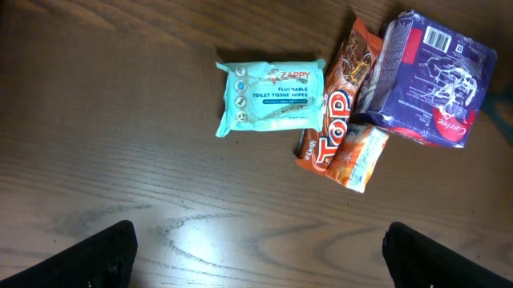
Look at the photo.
**Question:** In this wrist-cam shot, is the teal wipes pack on the left or the right side of the fingers? Answer in a sentence.
**Answer:** Relative to my fingers, the teal wipes pack is on my right.

**Question:** Is the small orange packet located at 349,170 leftward or rightward of the gripper? Answer in a sentence.
**Answer:** In the photo, the small orange packet located at 349,170 is found to the right of the gripper.

**Question:** Would a 100 millimeters advance of the TCP along its approach vector fall short of the teal wipes pack?
**Answer:** yes

**Question:** What's the approach distance from the fingertips to the small orange packet located at 349,170? Answer in a sentence.
**Answer:** In the pointing direction, the distance still to close between the jaws and the small orange packet located at 349,170 is 175 millimeters.

